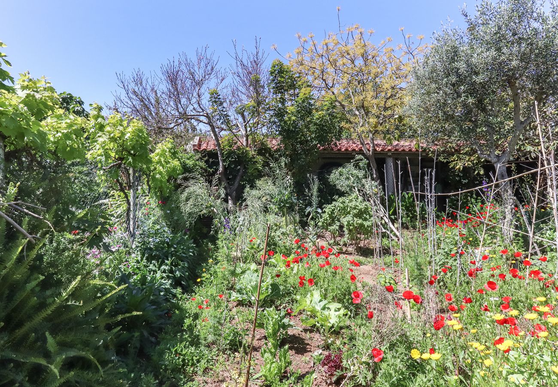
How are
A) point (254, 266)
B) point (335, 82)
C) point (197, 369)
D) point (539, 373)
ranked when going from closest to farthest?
point (539, 373) < point (197, 369) < point (254, 266) < point (335, 82)

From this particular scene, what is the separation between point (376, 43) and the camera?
1032 cm

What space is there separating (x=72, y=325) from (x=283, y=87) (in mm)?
8325

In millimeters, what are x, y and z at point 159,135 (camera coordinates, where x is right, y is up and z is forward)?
(-3628, 1765, 9602)

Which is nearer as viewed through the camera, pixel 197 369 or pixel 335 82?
pixel 197 369

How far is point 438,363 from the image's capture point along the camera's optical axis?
82.7 inches

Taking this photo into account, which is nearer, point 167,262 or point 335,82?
point 167,262

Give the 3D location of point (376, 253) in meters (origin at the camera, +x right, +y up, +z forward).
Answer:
(1.64, -1.02, 5.34)

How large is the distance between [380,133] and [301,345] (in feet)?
31.8

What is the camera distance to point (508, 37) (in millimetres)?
5367

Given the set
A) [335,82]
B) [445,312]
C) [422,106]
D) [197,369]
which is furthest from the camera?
[335,82]

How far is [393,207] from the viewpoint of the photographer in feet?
26.3

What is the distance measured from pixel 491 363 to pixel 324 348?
57.0 inches

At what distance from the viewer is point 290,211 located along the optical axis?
24.9 feet

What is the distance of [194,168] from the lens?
834 cm

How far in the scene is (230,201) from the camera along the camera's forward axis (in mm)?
8203

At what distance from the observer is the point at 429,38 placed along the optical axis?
6.49 m

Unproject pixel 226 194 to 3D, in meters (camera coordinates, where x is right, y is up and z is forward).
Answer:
(-1.49, -0.03, 8.98)

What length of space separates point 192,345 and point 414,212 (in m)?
7.82

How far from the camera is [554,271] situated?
3.42m

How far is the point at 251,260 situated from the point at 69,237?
295cm

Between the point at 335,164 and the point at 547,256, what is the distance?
6.74 metres

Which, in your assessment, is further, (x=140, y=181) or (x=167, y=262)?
(x=140, y=181)
